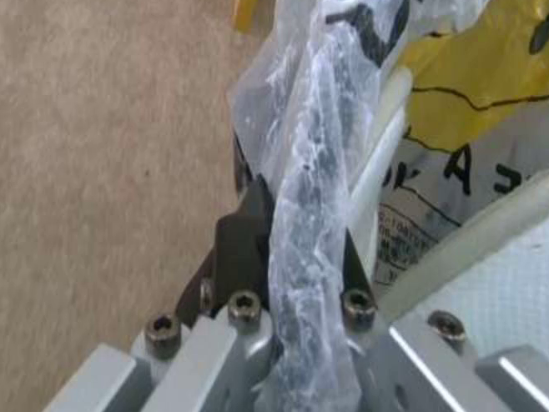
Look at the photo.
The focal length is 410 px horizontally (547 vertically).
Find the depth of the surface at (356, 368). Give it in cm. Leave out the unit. 10.0
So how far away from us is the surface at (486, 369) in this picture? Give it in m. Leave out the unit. 0.091
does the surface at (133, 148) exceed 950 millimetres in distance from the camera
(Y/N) N.
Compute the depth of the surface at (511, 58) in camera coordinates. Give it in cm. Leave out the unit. 17.8
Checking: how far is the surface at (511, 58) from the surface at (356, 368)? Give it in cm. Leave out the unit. 13.3
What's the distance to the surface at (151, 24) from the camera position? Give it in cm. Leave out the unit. 57.4
